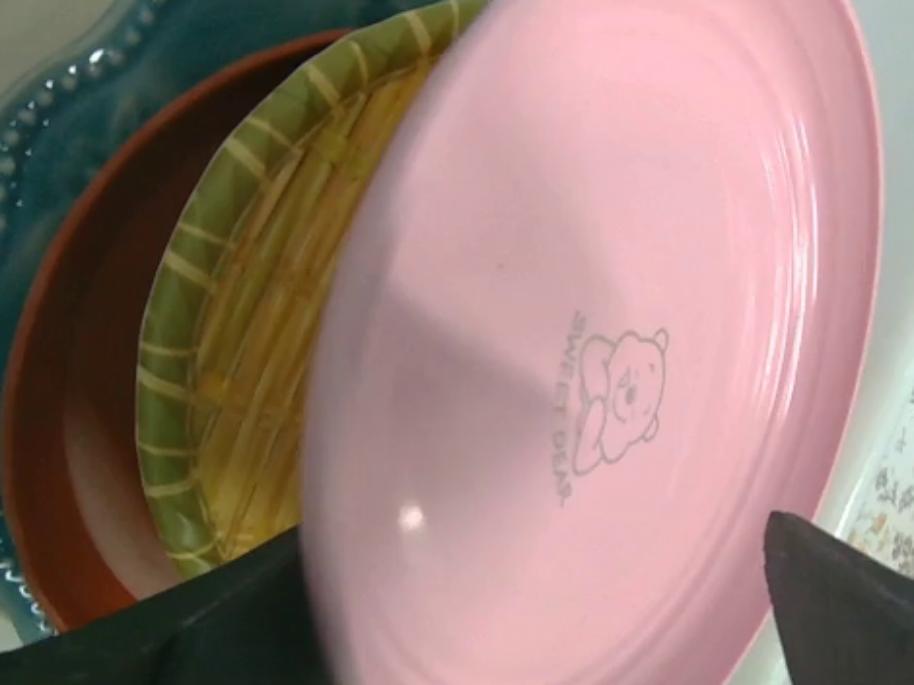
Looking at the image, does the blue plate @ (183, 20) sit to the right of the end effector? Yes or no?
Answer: No.
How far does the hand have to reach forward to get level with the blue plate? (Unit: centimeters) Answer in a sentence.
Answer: The forward distance from the fingertips along the gripper's axis to the blue plate is 5.5 cm.
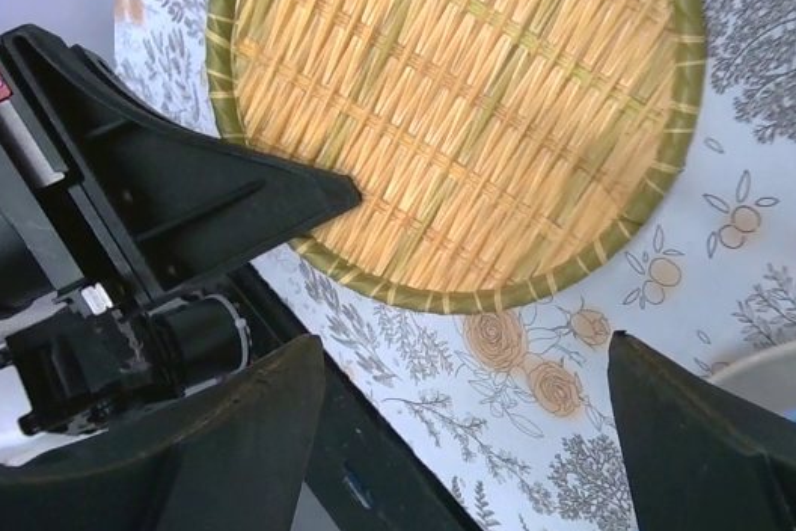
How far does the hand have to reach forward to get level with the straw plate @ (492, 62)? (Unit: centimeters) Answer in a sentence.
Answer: The forward distance from the fingertips along the gripper's axis to the straw plate is 11.6 cm.
